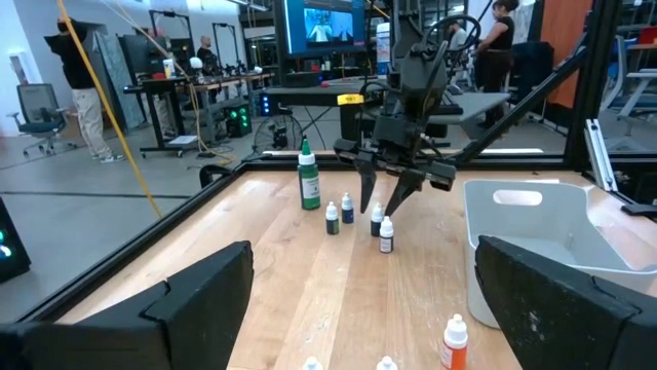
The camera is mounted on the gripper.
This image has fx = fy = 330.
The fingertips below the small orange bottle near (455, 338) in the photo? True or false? False.
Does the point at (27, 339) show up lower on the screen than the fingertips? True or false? True.
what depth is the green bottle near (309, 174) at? About 554 millimeters.
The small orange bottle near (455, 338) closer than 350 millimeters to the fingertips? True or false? True.
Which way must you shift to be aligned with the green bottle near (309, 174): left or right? Left.
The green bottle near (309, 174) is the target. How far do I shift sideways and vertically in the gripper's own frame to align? Left 48 millimeters, down 112 millimeters.
